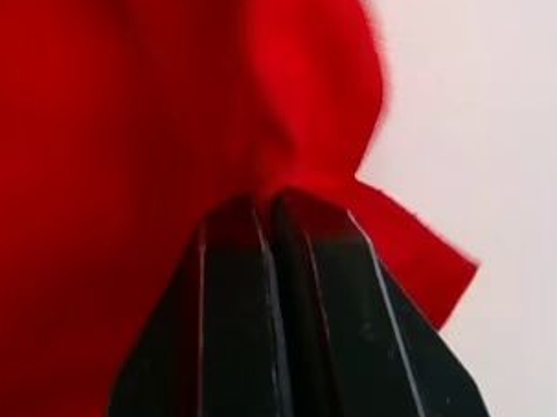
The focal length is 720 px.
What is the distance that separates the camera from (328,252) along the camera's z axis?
72 mm

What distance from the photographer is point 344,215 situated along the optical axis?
0.264 feet

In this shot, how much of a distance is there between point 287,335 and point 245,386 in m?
0.010

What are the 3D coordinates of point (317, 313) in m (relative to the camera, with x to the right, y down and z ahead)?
(0.003, 0.009, 0.067)

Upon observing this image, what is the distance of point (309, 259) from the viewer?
0.234 ft

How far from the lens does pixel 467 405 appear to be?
6.4 centimetres

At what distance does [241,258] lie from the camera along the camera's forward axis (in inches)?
2.83

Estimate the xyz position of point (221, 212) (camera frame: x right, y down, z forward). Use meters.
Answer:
(-0.007, 0.000, 0.084)

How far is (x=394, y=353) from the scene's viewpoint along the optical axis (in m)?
0.065

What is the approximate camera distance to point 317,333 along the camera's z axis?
6.6 centimetres

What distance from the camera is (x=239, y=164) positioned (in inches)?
3.80

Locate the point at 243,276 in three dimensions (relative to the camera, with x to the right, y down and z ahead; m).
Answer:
(-0.003, 0.006, 0.070)

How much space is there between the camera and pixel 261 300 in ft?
0.224
